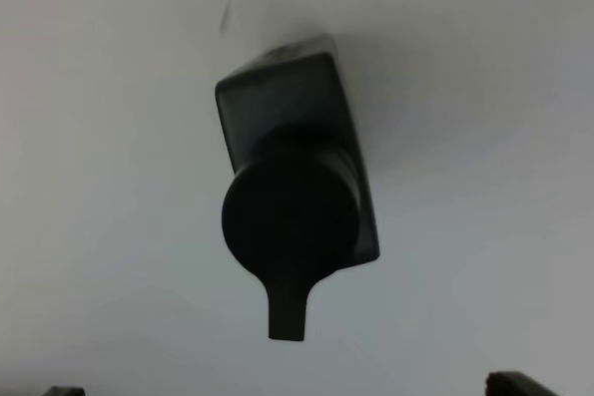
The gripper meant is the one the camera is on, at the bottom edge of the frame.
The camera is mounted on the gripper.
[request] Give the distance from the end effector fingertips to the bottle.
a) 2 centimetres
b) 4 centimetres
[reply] b) 4 centimetres
